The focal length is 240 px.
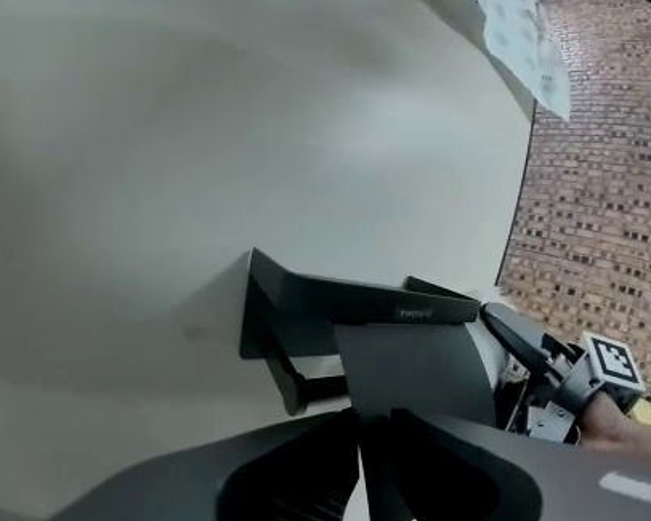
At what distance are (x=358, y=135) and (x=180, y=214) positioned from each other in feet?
0.530

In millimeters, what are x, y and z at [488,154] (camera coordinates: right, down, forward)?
(230, -166, 297)

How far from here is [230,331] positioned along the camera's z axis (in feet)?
0.644

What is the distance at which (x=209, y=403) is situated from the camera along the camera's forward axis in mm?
194

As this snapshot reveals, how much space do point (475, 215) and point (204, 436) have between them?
0.427 metres

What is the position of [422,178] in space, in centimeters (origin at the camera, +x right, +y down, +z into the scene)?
(10.5, -9.5, 25.5)

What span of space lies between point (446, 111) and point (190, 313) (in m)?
0.340

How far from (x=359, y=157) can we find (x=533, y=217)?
2243mm

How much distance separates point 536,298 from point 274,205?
2165mm

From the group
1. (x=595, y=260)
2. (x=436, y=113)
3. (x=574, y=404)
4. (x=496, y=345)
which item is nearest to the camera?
(x=574, y=404)

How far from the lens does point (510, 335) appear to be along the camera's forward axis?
175mm

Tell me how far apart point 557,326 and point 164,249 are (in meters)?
2.216

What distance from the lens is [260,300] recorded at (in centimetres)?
19.6

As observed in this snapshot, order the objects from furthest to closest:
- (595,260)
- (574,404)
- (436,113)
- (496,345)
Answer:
(595,260)
(436,113)
(496,345)
(574,404)

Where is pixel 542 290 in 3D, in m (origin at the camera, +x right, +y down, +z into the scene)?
(1.710, 0.195, 1.434)

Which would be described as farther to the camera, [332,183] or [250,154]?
[332,183]

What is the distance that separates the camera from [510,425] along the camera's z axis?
0.474 ft

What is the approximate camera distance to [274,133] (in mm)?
187

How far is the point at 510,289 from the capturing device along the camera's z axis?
1684mm

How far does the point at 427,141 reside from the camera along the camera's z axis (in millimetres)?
248

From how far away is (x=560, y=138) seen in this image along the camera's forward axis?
58.99 inches

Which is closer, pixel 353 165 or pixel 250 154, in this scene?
pixel 250 154

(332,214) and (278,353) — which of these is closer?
(278,353)
